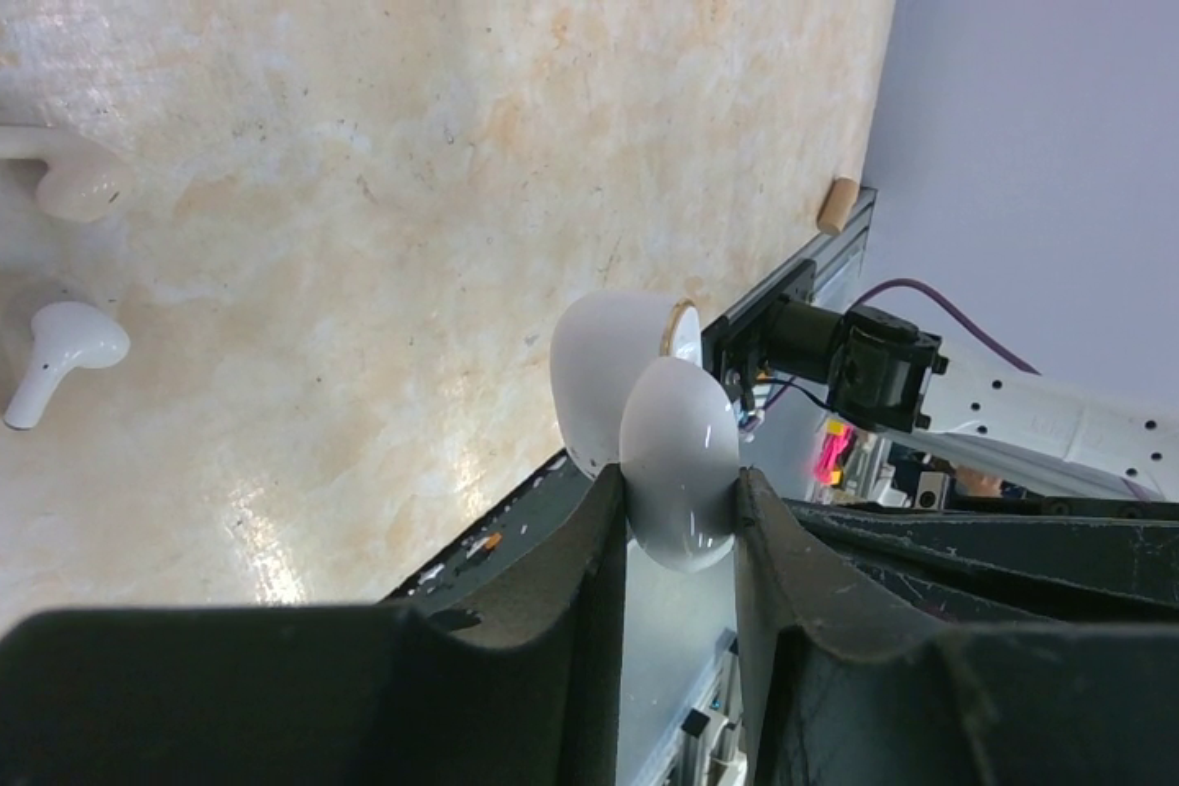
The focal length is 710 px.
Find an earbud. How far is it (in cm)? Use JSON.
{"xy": [87, 180], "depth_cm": 15.2}
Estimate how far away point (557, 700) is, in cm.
5.5
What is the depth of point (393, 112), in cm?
22.6
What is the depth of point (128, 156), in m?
0.17
